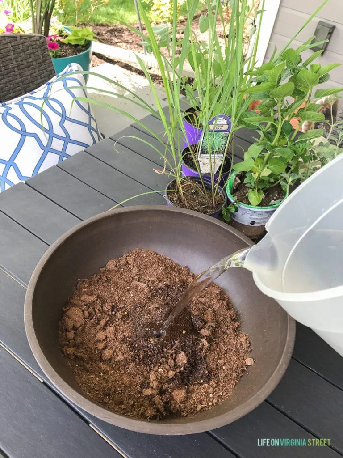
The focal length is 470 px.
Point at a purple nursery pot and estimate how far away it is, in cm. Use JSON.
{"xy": [207, 187], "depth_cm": 85.7}
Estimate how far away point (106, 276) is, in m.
0.782
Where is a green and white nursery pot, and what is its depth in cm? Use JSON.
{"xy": [249, 210], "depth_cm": 79.9}
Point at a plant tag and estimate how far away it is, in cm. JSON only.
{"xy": [214, 143], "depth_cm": 79.9}
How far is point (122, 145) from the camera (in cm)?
102.7
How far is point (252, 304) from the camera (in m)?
0.729
